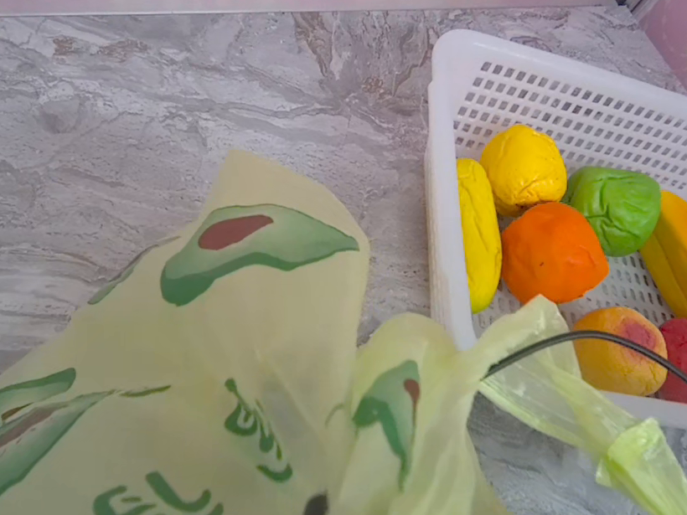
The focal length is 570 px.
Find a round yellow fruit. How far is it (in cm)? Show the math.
Location: (522, 159)
Opposite edges: (508, 127), (537, 203)
Span in the image = sqrt((537 - 508)^2 + (203 - 127)^2) = 81 px
True span: about 6.1 cm
Distance = focal length * true span / span in the image = 570 * 6.1 / 81 = 42.9 cm
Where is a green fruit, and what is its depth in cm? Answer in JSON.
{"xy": [611, 194], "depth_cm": 45.4}
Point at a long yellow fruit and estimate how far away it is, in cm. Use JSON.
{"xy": [684, 254], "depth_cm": 47.2}
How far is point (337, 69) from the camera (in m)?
0.523
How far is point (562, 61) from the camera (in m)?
0.453
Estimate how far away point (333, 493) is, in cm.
8.5
